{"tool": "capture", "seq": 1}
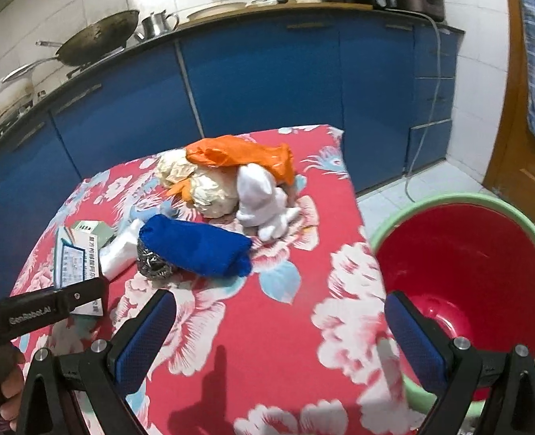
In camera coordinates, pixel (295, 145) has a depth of 35.1 cm.
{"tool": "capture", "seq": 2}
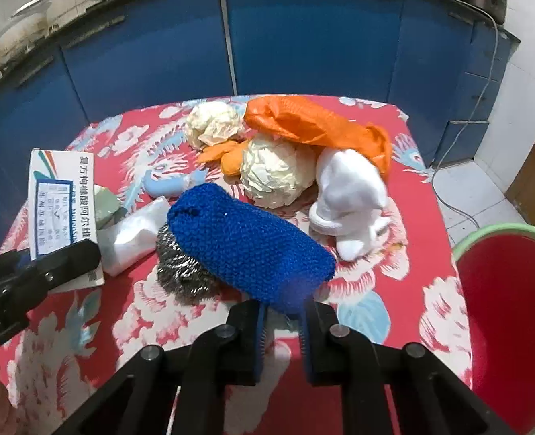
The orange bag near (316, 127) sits 12.4 cm from the camera.
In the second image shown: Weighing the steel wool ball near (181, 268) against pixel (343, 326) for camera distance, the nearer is pixel (343, 326).
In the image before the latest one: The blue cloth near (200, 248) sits 18.2 cm from the camera.
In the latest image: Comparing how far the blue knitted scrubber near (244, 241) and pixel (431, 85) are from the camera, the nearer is the blue knitted scrubber near (244, 241).
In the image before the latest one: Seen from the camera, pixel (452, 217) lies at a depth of 24.8 cm.
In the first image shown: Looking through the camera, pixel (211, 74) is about 55.4 cm away.
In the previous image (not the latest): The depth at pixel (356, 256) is 18.9 cm.
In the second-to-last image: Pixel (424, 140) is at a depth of 98.9 cm.
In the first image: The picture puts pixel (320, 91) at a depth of 68.7 cm.
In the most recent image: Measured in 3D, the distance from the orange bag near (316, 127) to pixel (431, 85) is 84.5 cm.
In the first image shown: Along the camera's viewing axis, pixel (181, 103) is 57.2 cm out.
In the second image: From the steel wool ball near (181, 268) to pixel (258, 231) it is 5.9 cm.
